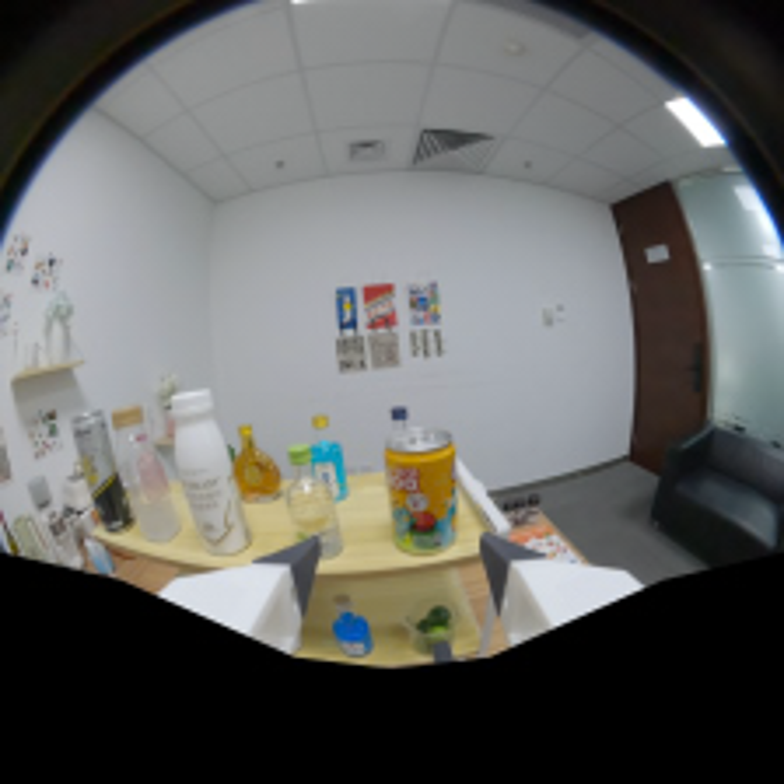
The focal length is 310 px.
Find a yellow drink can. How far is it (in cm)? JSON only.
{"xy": [421, 460], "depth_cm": 20.9}
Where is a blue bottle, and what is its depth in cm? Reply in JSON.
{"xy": [323, 456], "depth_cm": 32.2}
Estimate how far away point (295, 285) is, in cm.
190.8
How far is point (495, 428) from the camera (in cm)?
215.6
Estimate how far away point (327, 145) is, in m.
1.40
